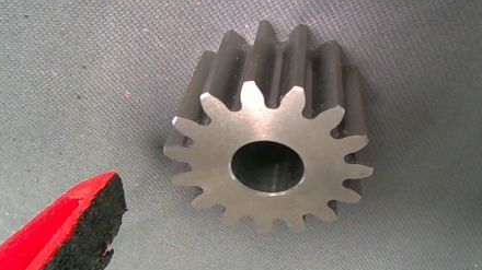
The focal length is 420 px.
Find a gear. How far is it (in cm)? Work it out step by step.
Pixel: (268, 133)
Edge pixels: (186, 89), (372, 171)
Size in pixels = √((372 − 186)² + (171 − 89)²) = 203 px
Physical size ≈ 4.0 cm
Distance = focal length × physical size ÷ size in pixels = 420 × 4.0 ÷ 203 = 8.3 cm
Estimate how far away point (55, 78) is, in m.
0.10
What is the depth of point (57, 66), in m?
0.10
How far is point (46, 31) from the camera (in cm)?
9.5
